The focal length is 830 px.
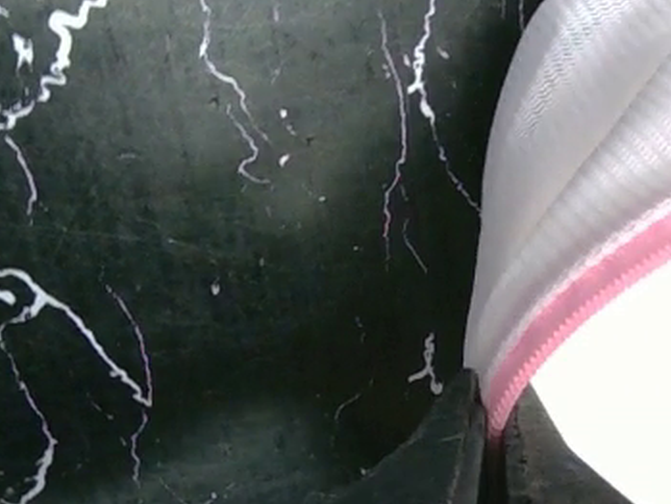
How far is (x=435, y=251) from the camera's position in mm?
191

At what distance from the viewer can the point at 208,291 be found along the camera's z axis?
0.175 m

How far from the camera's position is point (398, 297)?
0.190 m

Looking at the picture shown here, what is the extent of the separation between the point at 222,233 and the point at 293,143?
0.075ft

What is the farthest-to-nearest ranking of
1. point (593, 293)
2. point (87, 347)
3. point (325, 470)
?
point (325, 470) > point (87, 347) > point (593, 293)

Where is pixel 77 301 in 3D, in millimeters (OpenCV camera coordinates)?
(-47, 9, 168)

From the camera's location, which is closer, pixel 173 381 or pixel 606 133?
pixel 606 133

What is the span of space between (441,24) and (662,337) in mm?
87

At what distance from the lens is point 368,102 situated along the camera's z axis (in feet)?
0.582

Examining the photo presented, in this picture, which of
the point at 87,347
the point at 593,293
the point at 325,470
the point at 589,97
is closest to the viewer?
the point at 593,293

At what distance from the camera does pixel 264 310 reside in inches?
7.10

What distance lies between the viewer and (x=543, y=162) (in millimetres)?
149

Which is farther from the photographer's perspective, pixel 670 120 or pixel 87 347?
pixel 87 347

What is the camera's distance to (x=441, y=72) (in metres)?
0.181

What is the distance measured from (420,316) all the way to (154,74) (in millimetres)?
76

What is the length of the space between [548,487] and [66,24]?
0.116m

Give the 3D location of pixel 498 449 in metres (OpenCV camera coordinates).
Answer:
(0.023, 0.028, 0.116)

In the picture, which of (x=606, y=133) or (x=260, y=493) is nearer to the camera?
(x=606, y=133)

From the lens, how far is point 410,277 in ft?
0.624

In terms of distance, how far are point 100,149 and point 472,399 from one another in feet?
0.274

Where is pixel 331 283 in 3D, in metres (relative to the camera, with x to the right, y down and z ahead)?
(0.000, 0.007, 0.184)

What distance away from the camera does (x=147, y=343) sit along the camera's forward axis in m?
0.174

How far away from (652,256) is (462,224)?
0.074 meters
